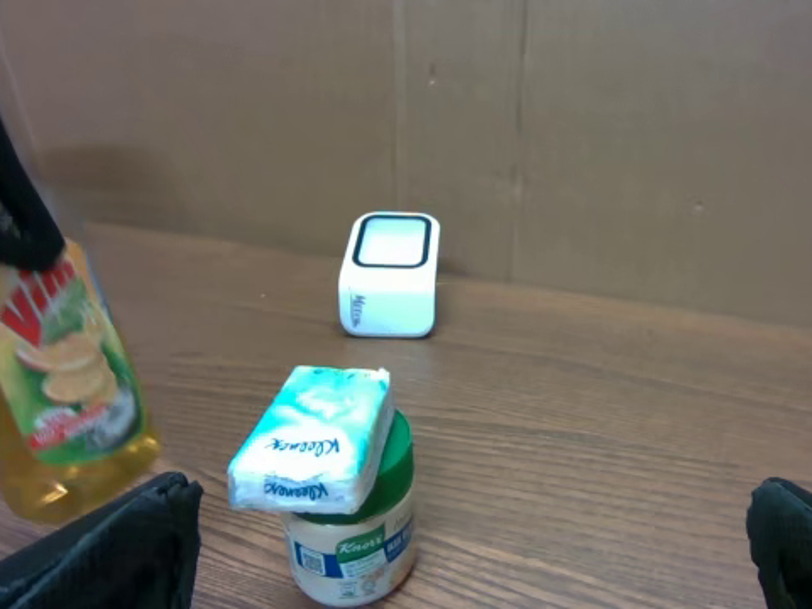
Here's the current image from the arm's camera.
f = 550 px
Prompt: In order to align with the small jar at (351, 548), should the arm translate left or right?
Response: Left

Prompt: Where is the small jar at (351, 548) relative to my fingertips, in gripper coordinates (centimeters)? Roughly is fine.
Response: Left 6 cm, then down 14 cm, then forward 11 cm

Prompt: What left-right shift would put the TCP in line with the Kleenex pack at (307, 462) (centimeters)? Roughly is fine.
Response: Left 7 cm

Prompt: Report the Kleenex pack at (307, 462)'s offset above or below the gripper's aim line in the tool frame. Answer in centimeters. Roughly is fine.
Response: Down 7 cm

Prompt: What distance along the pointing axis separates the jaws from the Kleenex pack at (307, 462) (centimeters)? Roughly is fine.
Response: 9 cm

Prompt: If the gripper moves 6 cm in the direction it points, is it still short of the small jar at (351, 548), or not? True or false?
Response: True

